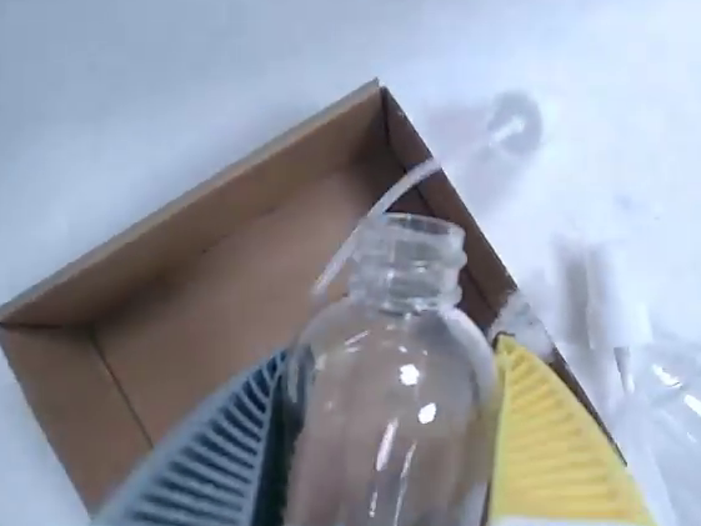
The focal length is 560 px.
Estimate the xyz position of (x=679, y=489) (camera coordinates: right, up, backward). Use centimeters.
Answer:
(13.3, -9.1, -22.4)

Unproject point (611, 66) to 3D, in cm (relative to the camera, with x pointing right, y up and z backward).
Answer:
(11.5, 8.6, -24.5)

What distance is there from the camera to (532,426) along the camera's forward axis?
0.322ft

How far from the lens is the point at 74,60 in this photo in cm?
26.5

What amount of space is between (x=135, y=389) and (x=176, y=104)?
4.98 inches

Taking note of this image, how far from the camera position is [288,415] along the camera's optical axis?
0.105 meters

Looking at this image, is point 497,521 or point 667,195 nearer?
point 497,521

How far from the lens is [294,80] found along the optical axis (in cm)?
25.4

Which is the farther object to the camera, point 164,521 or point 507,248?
point 507,248

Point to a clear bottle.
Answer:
(394, 444)

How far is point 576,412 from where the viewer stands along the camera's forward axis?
0.100 m

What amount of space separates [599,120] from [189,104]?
0.595 feet

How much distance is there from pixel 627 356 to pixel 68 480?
0.245m

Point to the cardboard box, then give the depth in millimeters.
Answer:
(63, 394), 205 millimeters

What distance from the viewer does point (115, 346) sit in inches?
9.69

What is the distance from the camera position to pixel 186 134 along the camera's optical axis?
25.5 cm

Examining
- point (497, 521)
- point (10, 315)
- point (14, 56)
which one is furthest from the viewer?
point (14, 56)

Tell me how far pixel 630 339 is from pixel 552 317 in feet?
0.109

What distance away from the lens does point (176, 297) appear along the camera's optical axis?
0.806 feet
